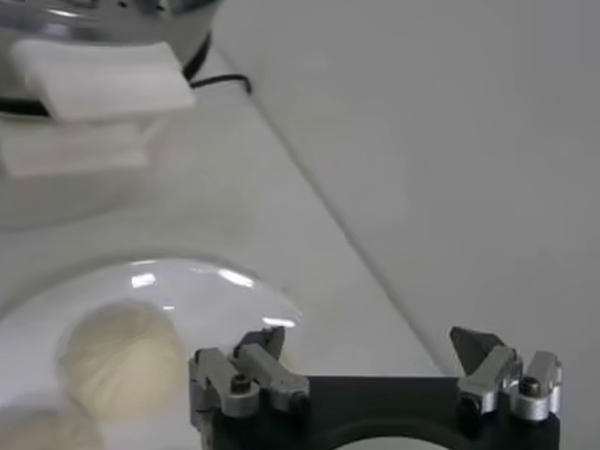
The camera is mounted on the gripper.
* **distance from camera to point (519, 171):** 403 mm
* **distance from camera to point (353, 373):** 446 mm
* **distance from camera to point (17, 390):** 312 mm
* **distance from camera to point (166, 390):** 360 mm
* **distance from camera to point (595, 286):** 380 mm
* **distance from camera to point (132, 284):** 378 mm
